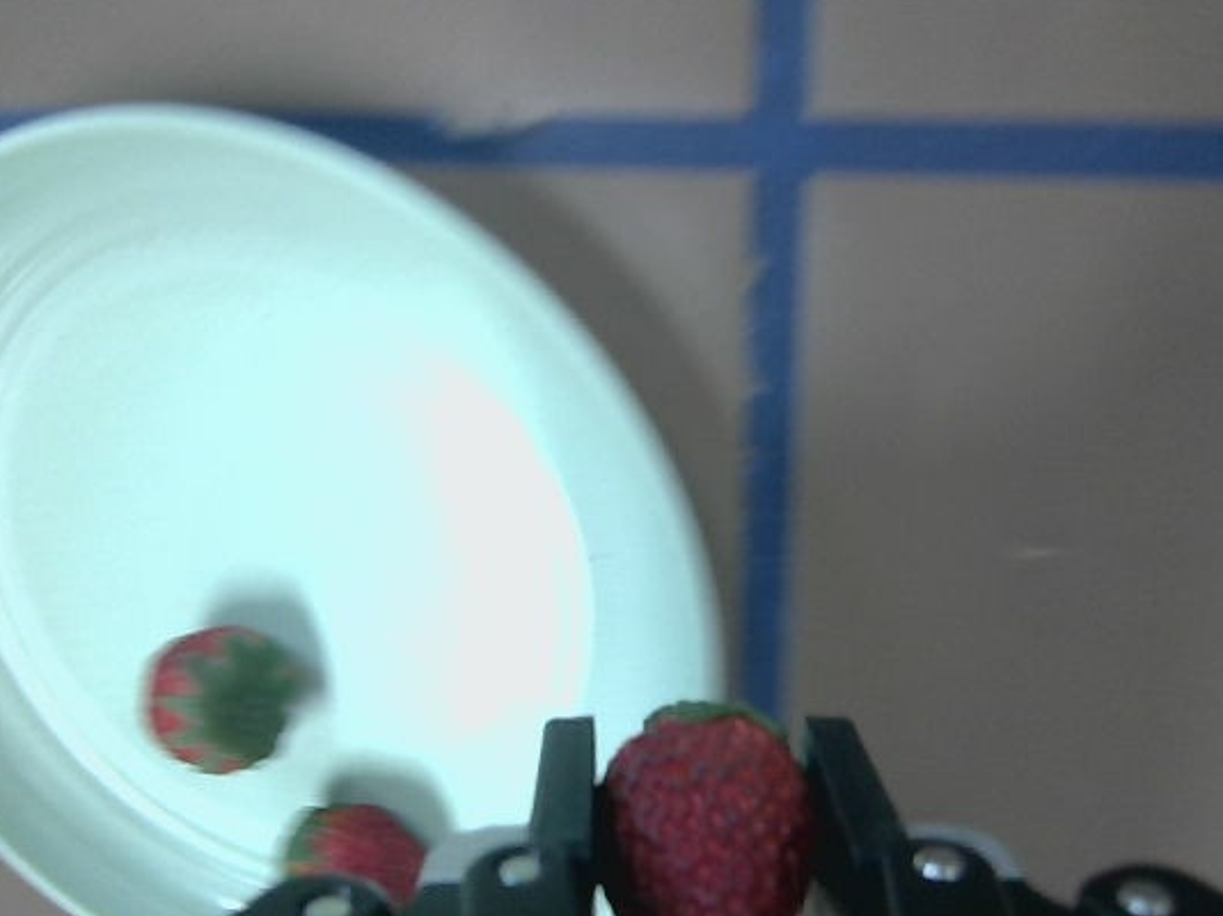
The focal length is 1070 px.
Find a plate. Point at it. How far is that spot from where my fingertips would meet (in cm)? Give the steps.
Where the fingertips would meet: at (702, 788), depth ~ 15.9 cm
Plate: at (207, 374), depth ~ 22.4 cm
Ahead = object depth - fingertip depth = 22.4 - 15.9 = 6.5 cm
Right of the fingertips ~ -9.9 cm
Down from the fingertips ~ -7.1 cm
Total distance = sqrt(ahead**2 + right**2 + down**2) = sqrt(6.5**2 + (-9.9)**2 + (-7.1)**2) = 13.8 cm
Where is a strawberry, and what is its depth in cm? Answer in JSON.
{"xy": [706, 798], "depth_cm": 13.4}
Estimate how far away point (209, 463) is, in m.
0.23
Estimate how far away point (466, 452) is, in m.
0.21
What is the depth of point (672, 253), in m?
0.20
